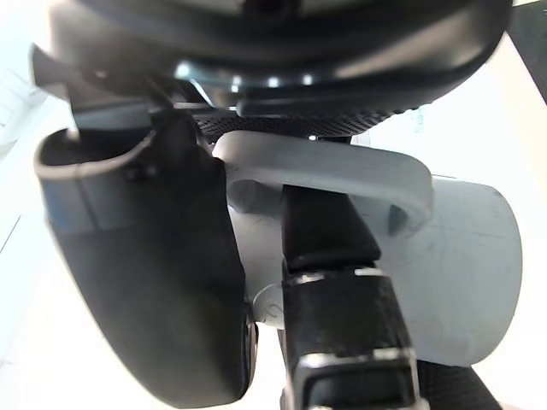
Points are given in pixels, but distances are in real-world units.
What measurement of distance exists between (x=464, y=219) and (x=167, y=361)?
94 millimetres

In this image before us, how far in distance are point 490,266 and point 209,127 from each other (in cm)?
9.4

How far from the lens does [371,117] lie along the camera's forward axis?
6.2 cm

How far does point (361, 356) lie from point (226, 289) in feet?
0.112

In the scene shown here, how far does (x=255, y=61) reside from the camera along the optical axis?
0.045 metres

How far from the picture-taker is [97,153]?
4.8 centimetres

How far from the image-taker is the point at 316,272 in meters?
0.056

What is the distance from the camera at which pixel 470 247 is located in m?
0.079

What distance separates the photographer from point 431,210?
0.070m

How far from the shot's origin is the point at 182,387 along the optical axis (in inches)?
2.68

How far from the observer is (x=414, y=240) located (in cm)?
7.9

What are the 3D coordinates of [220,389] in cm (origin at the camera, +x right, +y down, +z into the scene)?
(-1.5, 4.9, 7.1)

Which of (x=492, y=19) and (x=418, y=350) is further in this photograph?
(x=418, y=350)

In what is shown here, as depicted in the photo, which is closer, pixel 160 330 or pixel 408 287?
pixel 160 330

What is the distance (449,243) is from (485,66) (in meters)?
0.449

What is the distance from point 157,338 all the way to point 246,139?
53 mm

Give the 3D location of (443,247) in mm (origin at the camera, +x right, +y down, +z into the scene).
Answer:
(52, 11, 79)

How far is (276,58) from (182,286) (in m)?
0.050

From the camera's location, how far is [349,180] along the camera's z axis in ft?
0.214

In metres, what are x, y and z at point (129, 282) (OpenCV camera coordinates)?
(-0.030, 0.015, 0.053)
